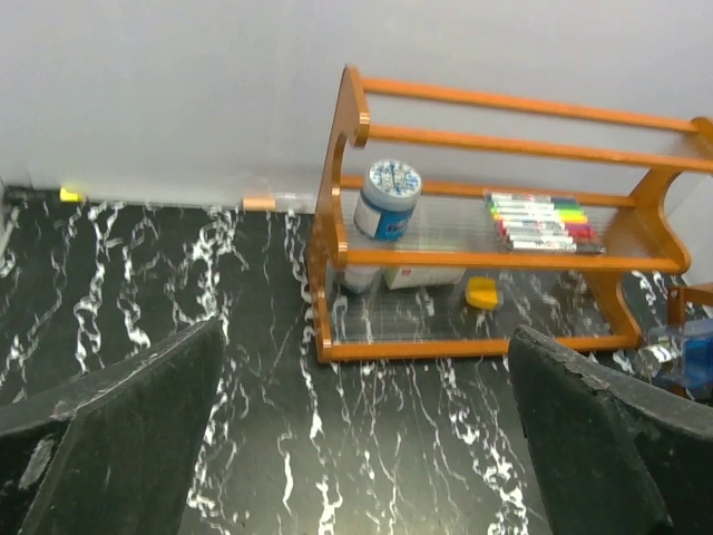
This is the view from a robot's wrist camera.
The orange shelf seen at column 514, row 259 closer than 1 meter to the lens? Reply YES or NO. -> YES.
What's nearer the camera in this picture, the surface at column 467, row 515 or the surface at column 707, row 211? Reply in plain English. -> The surface at column 467, row 515 is closest.
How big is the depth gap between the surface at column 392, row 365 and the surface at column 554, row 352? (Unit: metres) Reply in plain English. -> I'd say 0.523 meters.
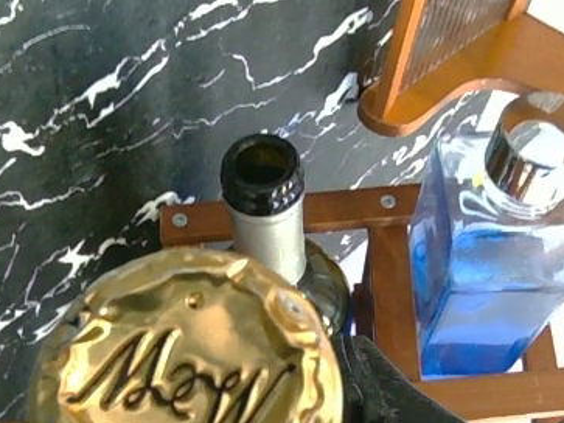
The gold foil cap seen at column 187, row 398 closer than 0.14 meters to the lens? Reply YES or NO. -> YES.
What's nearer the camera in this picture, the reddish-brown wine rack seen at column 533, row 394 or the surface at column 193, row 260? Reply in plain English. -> The surface at column 193, row 260 is closest.
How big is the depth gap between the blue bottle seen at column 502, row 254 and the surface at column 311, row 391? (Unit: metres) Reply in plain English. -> I'd say 0.198 meters.
